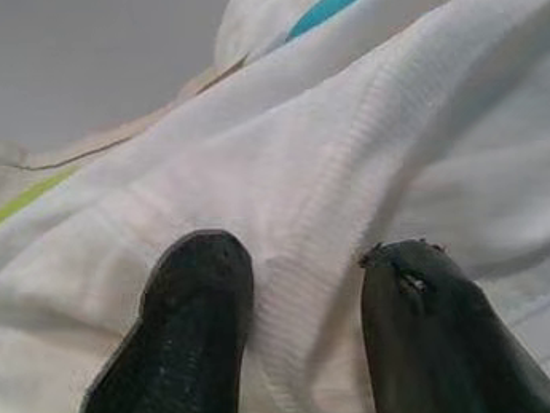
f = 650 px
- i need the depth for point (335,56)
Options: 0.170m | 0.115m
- 0.115m
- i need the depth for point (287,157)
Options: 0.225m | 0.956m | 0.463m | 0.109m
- 0.109m
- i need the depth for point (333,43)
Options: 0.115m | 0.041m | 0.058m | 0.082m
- 0.115m
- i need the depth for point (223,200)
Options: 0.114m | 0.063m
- 0.114m
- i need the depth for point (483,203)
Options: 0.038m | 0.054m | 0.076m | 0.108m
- 0.108m
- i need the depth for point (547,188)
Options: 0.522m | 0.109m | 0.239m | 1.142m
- 0.109m
